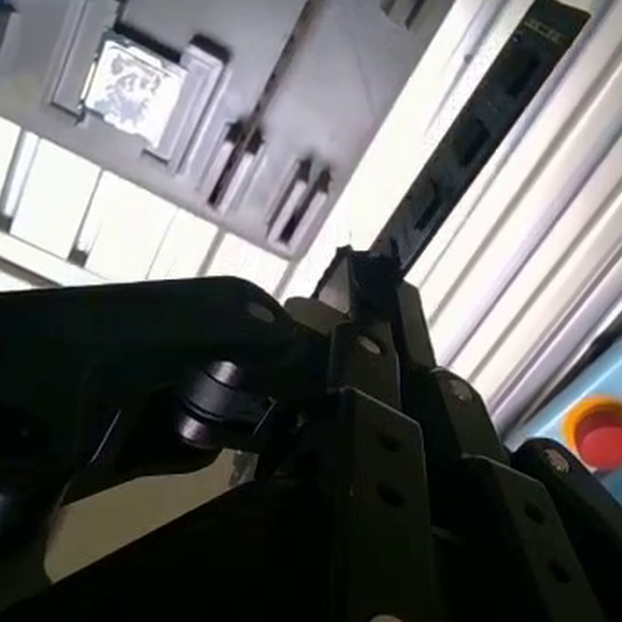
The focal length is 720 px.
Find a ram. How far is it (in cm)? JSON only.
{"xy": [480, 109], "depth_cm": 14.4}
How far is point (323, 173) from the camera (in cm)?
33.4
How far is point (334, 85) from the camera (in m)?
0.315
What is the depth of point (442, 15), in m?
0.302
